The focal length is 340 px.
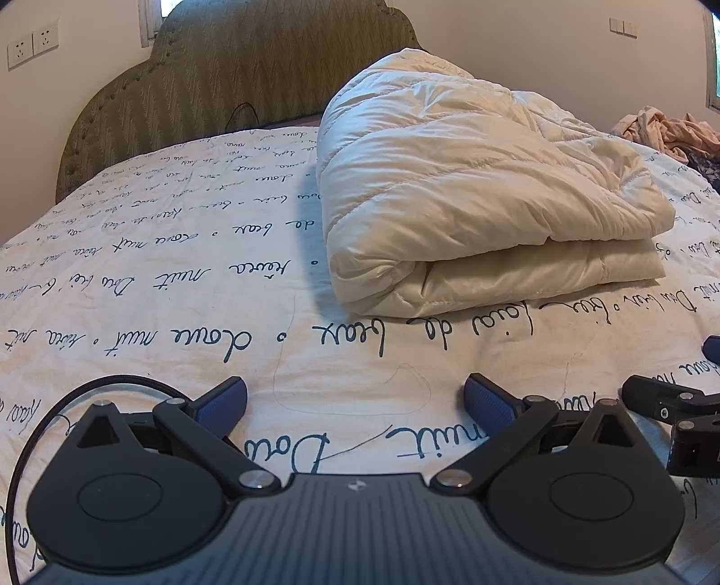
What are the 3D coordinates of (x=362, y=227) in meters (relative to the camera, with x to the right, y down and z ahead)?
(0.003, -0.033, 0.154)

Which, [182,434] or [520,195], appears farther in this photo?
[520,195]

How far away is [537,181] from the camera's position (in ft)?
0.49

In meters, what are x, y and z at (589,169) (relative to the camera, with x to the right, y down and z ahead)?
(0.160, -0.089, 0.178)

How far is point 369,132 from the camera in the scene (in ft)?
0.63

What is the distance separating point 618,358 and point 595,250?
6.8cm

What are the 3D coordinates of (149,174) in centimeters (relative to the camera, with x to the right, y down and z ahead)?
(-38.2, -23.0, 50.4)

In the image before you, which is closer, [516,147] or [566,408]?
[566,408]

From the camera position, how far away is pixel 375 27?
3.970ft

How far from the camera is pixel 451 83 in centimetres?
20.7

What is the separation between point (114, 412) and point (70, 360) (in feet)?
0.41

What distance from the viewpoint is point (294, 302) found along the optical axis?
18.5cm

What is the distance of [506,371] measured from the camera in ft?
0.47

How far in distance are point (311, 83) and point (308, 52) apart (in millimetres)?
135

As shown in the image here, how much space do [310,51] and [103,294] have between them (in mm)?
1287

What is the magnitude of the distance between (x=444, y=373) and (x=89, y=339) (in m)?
0.21

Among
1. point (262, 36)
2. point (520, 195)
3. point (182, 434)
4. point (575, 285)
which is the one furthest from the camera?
point (262, 36)

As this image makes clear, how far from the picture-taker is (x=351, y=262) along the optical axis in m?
0.15

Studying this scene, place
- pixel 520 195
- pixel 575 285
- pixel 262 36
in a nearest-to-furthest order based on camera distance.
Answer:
pixel 520 195, pixel 575 285, pixel 262 36

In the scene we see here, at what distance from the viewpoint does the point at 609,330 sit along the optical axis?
152 millimetres

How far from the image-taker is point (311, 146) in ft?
1.65

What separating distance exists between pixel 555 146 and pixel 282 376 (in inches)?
8.46

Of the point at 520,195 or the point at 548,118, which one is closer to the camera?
the point at 520,195
